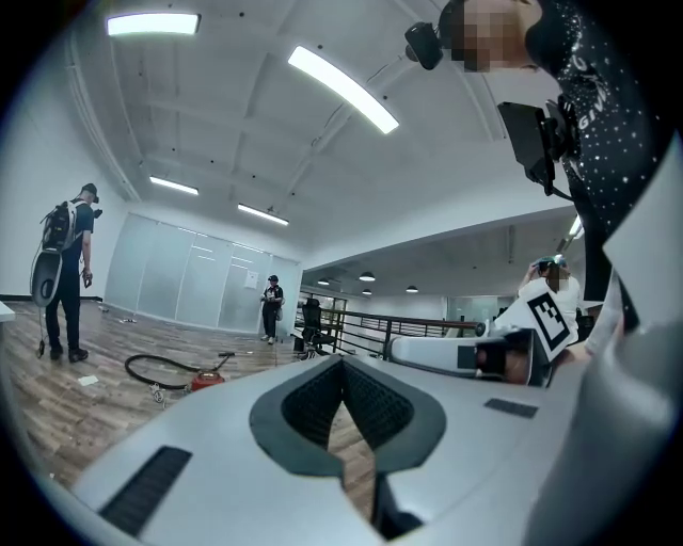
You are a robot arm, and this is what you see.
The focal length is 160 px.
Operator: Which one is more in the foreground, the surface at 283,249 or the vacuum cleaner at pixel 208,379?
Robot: vacuum cleaner at pixel 208,379
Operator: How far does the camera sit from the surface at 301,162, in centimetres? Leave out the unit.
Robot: 295
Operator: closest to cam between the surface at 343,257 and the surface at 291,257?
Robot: surface at 343,257
